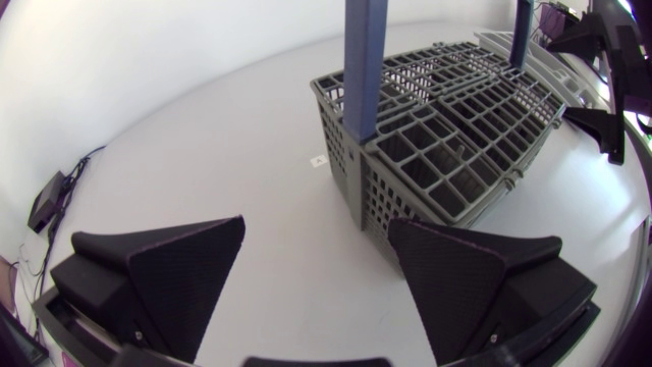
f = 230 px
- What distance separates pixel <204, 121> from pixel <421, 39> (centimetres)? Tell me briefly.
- From pixel <204, 121> to pixel <421, 39> it is 55.9 cm.
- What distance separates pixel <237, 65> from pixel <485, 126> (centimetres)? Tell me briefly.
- From pixel <237, 65> to pixel <485, 126> it is 55.0 cm.
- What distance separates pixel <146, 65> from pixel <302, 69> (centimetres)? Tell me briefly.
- From pixel <146, 65> to pixel <302, 69> it is 37.9 cm.
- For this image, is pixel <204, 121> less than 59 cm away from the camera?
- yes
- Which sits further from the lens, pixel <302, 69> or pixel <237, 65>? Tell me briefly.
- Of pixel <237, 65> and pixel <302, 69>, the one farther from the camera is pixel <237, 65>.
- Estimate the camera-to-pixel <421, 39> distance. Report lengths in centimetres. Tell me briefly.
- Pixel <421, 39> appears at a camera distance of 50.0 cm.
